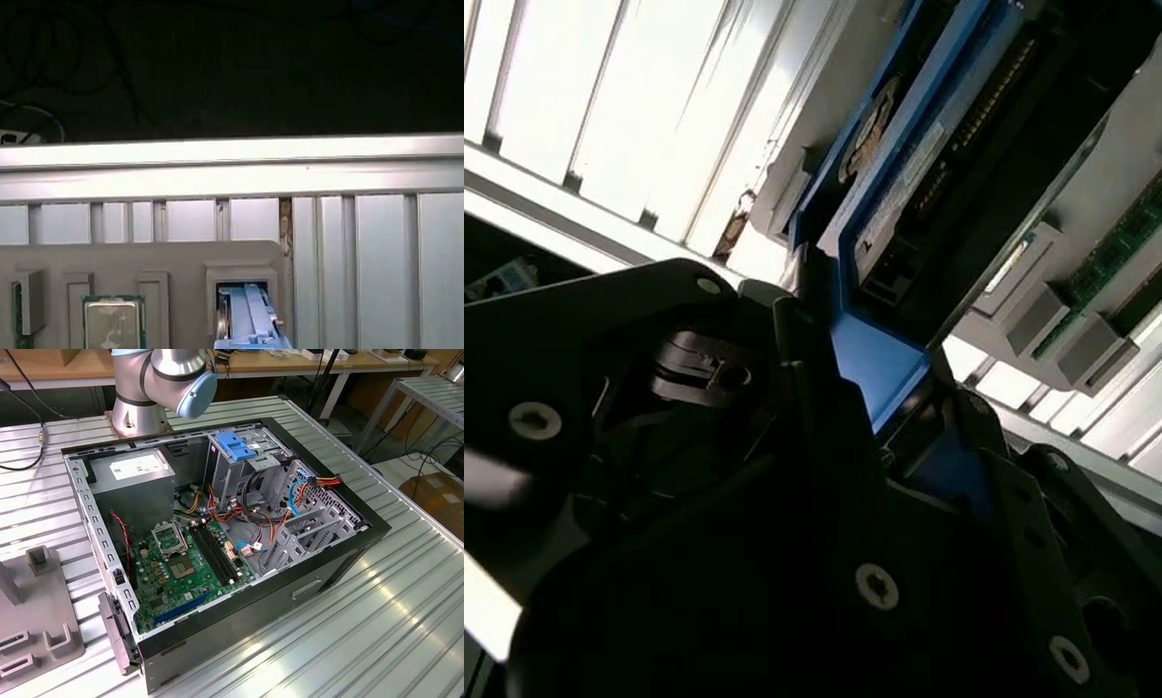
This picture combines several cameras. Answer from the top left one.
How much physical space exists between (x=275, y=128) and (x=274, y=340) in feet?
3.311

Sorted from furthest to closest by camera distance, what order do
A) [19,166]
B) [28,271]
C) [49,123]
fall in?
[49,123]
[19,166]
[28,271]

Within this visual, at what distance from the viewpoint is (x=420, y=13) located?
118.2cm

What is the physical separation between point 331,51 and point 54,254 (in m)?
1.012

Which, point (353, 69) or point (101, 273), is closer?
point (101, 273)

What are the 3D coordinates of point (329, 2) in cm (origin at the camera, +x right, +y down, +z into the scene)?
(23.6, -41.6, 117.5)

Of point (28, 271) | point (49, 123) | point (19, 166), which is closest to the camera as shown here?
point (28, 271)

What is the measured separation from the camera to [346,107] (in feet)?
3.809

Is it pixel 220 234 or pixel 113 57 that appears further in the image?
pixel 113 57

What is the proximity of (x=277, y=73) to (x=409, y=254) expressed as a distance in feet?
2.986

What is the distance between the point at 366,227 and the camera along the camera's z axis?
30.0cm

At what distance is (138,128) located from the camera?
3.741 ft

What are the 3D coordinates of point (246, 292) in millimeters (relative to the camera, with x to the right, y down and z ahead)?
(7, 59, 232)

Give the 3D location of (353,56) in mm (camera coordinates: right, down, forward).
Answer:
(297, -286, 1169)

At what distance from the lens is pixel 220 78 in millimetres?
1155

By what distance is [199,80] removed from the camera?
1153mm

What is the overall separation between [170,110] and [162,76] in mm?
83

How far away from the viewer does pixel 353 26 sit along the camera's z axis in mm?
1174

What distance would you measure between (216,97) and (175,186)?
0.874 meters

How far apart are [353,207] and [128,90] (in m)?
0.934

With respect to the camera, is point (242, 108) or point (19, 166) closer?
point (19, 166)

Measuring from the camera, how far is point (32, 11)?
116.0 cm

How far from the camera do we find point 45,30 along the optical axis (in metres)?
1.156
